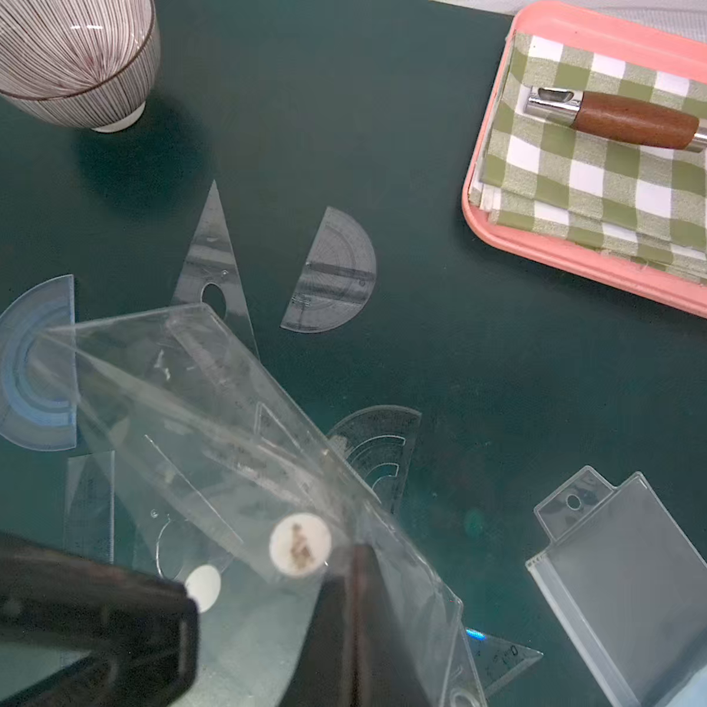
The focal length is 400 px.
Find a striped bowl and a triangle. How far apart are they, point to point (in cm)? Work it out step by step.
Striped bowl: pixel (69, 57), depth: about 28.5 cm
Triangle: pixel (210, 261), depth: about 27.2 cm
Gap across the image: about 17.6 cm
Depth gap = 28.5 - 27.2 = 1.3 cm
Distance = sqrt(gap across the image^2 + depth gap^2) = sqrt(17.6^2 + 1.3^2) = 17.6 cm
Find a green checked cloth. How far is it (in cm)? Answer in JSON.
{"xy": [681, 212], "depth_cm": 28.3}
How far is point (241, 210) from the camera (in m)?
0.28
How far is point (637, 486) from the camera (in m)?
0.24
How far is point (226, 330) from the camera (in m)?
0.26
